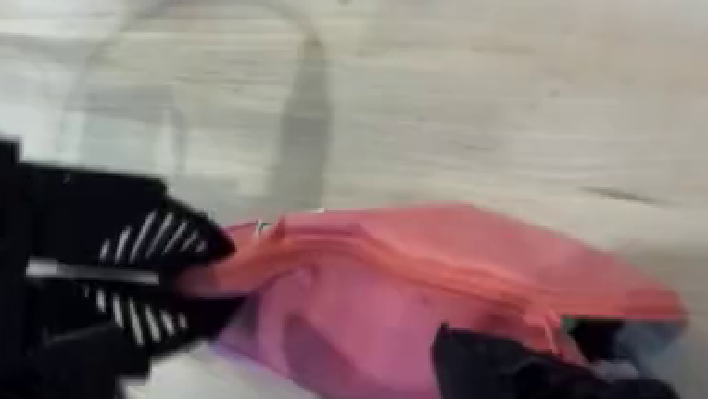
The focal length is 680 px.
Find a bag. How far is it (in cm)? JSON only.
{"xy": [449, 296], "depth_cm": 25.3}
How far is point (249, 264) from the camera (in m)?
0.297
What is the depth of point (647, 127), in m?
0.298
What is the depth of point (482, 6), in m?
0.330
